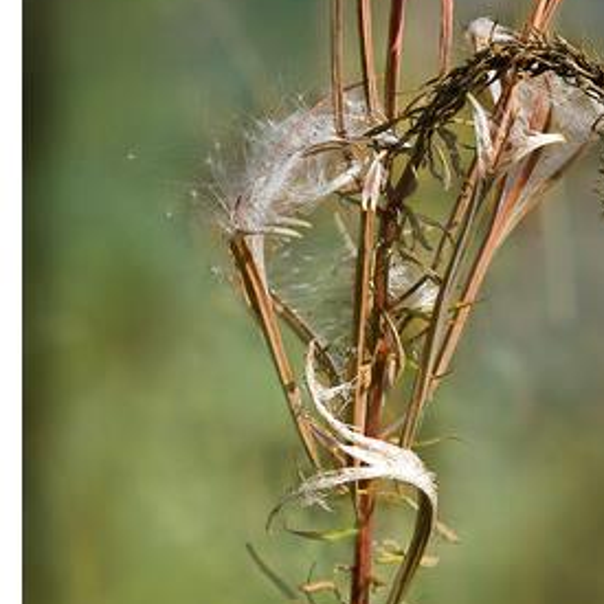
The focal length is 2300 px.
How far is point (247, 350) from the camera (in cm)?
48.0
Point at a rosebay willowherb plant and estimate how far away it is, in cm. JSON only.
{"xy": [400, 291], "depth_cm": 46.2}
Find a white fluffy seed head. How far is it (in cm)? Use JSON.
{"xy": [295, 168], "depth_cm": 45.9}
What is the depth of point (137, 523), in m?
0.479
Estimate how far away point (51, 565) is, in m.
0.478
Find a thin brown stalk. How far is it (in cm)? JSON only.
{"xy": [363, 532], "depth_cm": 46.4}
